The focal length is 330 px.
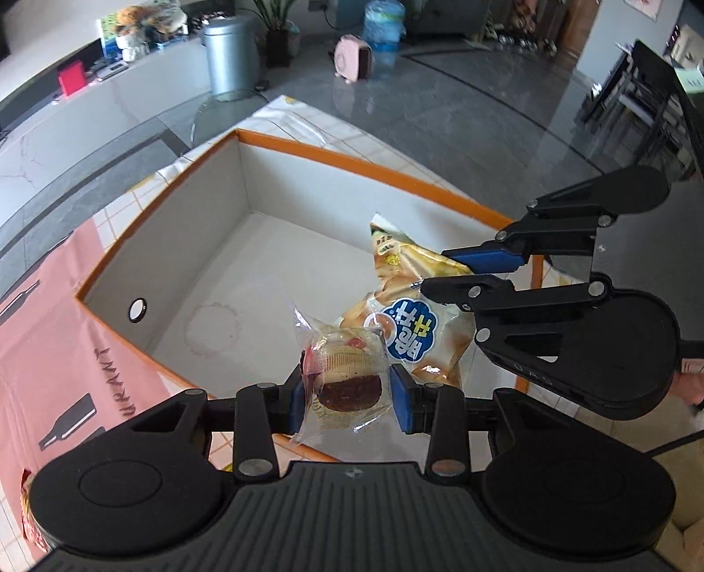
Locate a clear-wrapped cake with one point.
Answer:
(348, 374)

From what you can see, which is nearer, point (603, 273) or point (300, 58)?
point (603, 273)

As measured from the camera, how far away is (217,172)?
10.86 inches

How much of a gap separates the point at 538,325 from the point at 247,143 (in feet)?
0.945

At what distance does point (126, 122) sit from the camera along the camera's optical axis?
3.547 ft

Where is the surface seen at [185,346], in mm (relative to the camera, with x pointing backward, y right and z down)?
(-267, -151, 47)

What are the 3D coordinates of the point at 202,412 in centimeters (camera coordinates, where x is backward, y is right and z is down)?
(-8.1, -4.2, 3.3)

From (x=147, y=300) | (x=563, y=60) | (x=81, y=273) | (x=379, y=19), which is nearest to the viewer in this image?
(x=147, y=300)

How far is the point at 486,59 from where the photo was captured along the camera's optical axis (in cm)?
205.5

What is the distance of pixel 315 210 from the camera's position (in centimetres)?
32.3

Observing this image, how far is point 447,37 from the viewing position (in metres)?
2.231

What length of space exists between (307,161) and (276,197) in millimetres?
67

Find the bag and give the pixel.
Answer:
(409, 308)

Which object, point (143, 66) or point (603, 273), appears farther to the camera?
point (143, 66)

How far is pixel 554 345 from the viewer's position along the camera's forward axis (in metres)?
0.098

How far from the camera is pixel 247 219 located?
0.347m

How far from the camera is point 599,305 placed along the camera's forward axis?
3.45 inches

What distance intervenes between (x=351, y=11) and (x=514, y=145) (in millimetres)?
1564

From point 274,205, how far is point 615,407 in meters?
0.338
